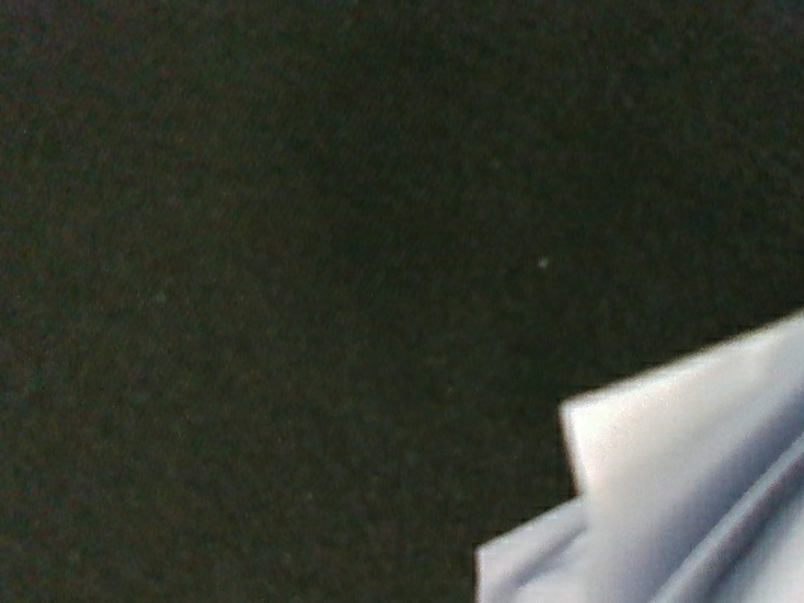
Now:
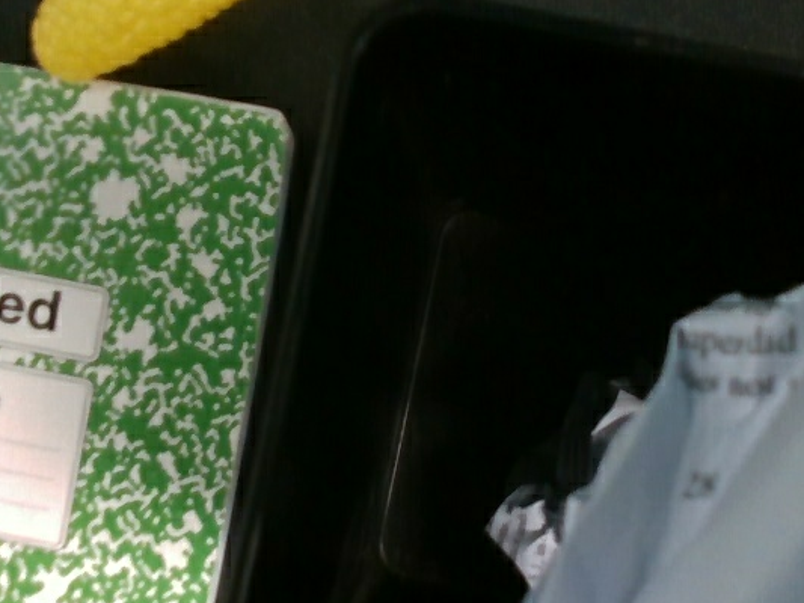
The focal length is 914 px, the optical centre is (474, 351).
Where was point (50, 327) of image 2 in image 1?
out of view
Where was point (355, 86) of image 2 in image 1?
moved
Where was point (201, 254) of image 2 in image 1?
out of view
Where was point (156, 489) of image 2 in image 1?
out of view
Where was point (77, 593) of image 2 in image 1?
out of view
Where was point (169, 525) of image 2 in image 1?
out of view
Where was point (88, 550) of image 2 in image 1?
out of view
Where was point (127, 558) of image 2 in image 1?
out of view
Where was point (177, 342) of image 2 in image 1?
out of view
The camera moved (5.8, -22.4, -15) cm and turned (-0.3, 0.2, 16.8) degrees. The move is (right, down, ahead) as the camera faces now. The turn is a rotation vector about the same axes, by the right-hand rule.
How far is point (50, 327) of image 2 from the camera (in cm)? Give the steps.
In image 1: out of view, so can't triangulate
Depth: about 22.0 cm
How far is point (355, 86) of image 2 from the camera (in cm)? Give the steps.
In image 1: it moved, so can't triangulate
Depth: about 9.8 cm
